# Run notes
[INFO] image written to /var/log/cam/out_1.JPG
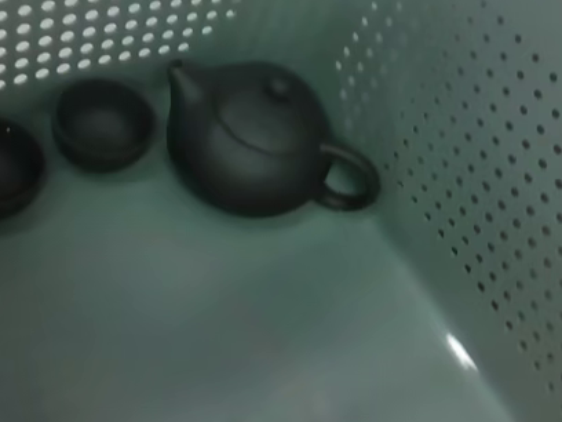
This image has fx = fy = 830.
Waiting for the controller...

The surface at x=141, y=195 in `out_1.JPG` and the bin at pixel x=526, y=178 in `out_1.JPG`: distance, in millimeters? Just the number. 174
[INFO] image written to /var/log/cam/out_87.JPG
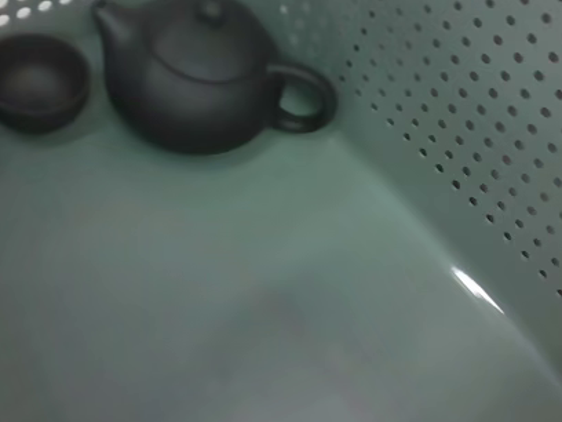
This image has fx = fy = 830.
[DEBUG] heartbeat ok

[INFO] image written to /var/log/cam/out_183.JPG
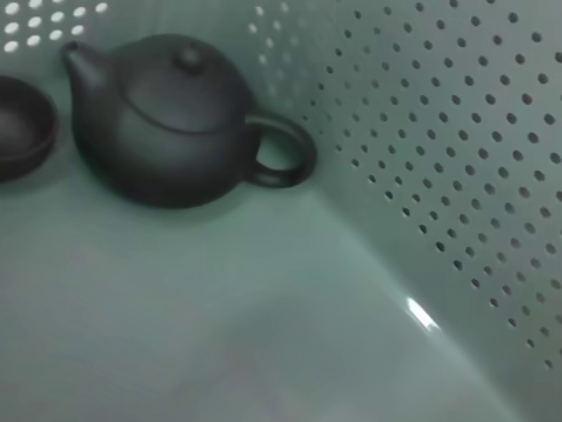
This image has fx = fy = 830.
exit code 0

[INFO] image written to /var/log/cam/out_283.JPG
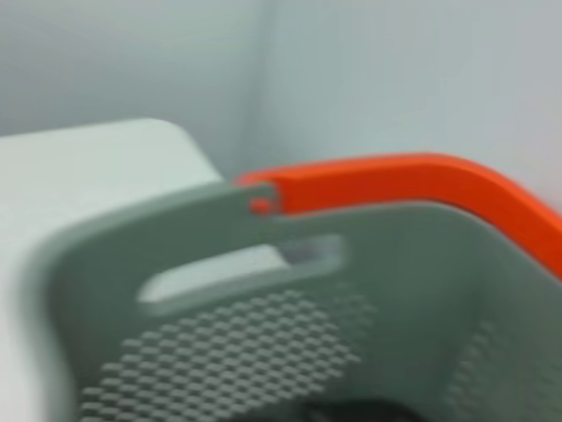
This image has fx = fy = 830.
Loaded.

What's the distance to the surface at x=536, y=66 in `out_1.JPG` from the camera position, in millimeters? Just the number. 317
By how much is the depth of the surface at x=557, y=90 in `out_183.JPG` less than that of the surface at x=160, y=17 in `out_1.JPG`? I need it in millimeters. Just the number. 85
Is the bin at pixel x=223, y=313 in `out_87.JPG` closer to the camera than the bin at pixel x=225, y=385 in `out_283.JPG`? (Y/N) Y
